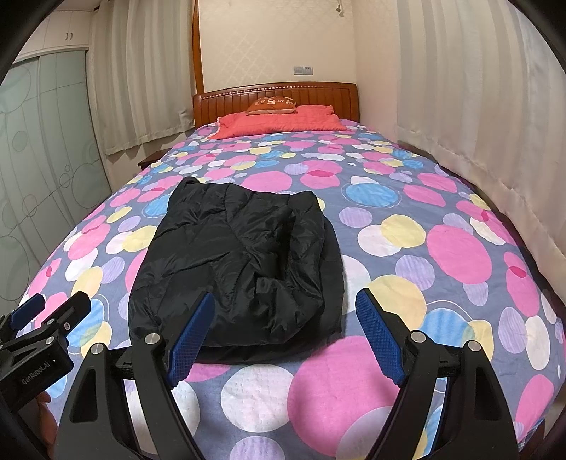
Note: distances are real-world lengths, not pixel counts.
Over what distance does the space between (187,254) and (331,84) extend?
6.327 ft

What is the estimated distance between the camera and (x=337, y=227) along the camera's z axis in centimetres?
42.4

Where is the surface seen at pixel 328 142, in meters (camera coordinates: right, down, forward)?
(0.217, -0.480, 1.009)

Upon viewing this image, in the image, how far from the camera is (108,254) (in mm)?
387

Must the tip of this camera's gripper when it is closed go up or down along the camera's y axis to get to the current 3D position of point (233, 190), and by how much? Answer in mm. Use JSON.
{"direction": "up", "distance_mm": 110}

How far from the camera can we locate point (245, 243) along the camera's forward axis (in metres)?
0.243

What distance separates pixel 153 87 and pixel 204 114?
0.635m

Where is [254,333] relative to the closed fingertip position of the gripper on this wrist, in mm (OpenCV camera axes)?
(-29, 50, 52)

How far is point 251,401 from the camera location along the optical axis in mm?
176

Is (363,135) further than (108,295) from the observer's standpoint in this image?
Yes

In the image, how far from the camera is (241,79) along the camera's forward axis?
4.980 ft

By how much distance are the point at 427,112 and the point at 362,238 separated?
0.745m

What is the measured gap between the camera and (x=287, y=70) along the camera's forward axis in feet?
4.867

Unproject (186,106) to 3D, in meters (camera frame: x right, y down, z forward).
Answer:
(-0.909, -1.194, 1.560)

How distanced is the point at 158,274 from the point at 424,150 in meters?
1.031

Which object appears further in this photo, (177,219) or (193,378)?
(177,219)

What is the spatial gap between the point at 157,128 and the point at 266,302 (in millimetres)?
2213

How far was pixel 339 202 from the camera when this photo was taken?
19.91 inches

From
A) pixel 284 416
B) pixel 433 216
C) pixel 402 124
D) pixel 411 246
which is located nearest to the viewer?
pixel 284 416

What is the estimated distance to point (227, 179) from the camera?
689 mm

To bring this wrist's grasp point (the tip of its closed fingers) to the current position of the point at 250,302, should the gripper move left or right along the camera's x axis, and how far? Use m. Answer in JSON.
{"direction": "left", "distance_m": 0.032}

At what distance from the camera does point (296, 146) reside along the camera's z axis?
0.954 metres

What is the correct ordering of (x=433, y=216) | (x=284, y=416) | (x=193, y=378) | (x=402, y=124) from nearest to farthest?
(x=284, y=416) < (x=193, y=378) < (x=433, y=216) < (x=402, y=124)

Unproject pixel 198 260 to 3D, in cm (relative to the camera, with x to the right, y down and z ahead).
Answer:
(-9.6, 2.6, 22.4)

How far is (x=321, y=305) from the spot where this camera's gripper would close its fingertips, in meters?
0.098

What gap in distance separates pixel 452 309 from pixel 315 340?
222 mm
